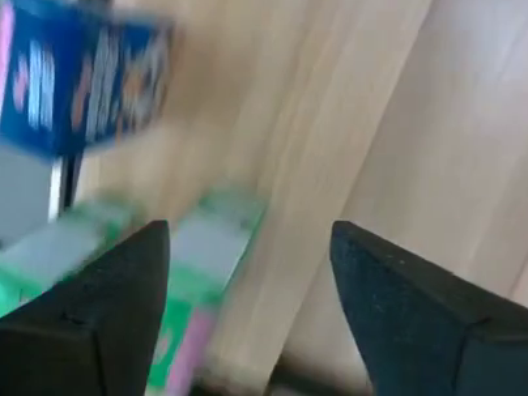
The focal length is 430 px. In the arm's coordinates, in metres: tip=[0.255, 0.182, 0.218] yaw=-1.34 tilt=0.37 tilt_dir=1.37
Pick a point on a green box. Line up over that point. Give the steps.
Green box: pixel (50, 254)
Going straight down, the gripper lands at: (320, 142)
Gap right in the image ≈ -0.140 m
Gap up in the image ≈ -0.058 m
Image right, in the arm's axes = (cos(yaw), sin(yaw)) = (cos(-1.34), sin(-1.34)) = (0.229, -0.973)
Image up, in the arm's axes = (-sin(yaw), cos(yaw)) = (0.973, 0.229)
Move = gap right × image right + gap up × image up = -0.140 × (0.229, -0.973) + (-0.058) × (0.973, 0.229) = (-0.088, 0.123) m
New position = tip + move = (0.255, 0.182) + (-0.088, 0.123) = (0.167, 0.305) m
Distance to move = √((-0.088)² + 0.123²) = 0.151 m
Lined up before the move (within 0.02 m)? 0.151 ≥ 0.02, so no
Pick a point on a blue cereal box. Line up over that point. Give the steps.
Blue cereal box: pixel (76, 84)
Going straight down, the gripper lands at: (320, 142)
Gap right in the image ≈ -0.096 m
Gap up in the image ≈ 0.038 m
Image right, in the arm's axes = (cos(yaw), sin(yaw)) = (cos(-1.34), sin(-1.34)) = (0.229, -0.973)
Image up, in the arm's axes = (-sin(yaw), cos(yaw)) = (0.973, 0.229)
Move = gap right × image right + gap up × image up = -0.096 × (0.229, -0.973) + 0.038 × (0.973, 0.229) = (0.015, 0.102) m
New position = tip + move = (0.255, 0.182) + (0.015, 0.102) = (0.270, 0.284) m
Distance to move = √(0.015² + 0.102²) = 0.103 m
Lined up before the move (within 0.02 m)? 0.103 ≥ 0.02, so no
